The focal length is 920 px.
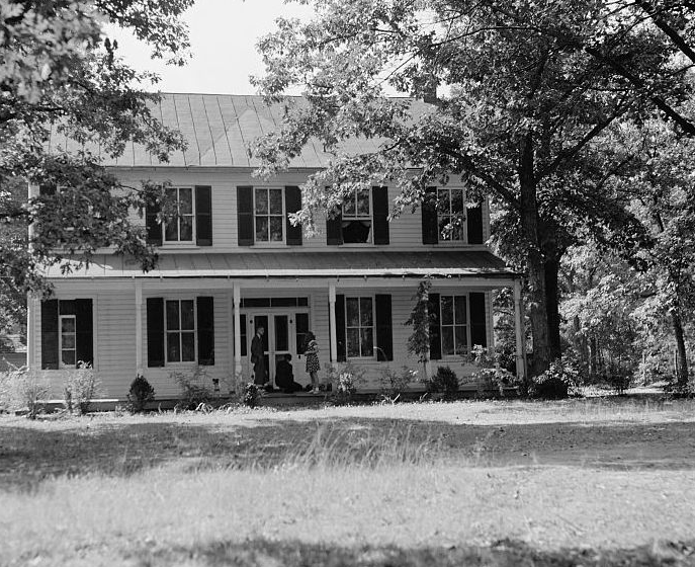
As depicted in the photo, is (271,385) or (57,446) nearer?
(57,446)

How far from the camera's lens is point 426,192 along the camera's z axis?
70.5 feet

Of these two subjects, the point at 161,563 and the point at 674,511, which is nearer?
the point at 161,563

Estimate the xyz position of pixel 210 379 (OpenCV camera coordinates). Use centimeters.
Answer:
(-329, 230, 2214)

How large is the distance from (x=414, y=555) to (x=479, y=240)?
66.1ft

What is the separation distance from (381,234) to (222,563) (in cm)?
1947

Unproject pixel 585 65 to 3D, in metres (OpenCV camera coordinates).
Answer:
(4.44, -4.07, 17.31)

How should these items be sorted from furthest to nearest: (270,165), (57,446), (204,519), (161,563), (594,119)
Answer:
(270,165), (594,119), (57,446), (204,519), (161,563)

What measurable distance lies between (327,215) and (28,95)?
1667cm

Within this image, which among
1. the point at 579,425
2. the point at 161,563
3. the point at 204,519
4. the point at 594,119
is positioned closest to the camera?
the point at 161,563

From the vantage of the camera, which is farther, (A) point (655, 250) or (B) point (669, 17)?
(A) point (655, 250)

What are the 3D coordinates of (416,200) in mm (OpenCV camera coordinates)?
(1537, -1847, 20676)

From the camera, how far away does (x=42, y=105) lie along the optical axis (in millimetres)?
11304

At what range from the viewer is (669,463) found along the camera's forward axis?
9.51 metres

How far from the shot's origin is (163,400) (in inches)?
812

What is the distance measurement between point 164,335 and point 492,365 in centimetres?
813

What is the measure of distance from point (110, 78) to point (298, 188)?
1221cm

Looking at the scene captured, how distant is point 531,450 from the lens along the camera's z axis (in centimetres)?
1104

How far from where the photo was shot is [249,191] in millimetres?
22892

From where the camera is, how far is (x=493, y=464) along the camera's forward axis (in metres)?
9.39

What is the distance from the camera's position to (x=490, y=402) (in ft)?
64.6

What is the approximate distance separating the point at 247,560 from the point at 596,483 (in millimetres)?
4070

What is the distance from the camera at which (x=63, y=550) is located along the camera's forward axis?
15.1 feet
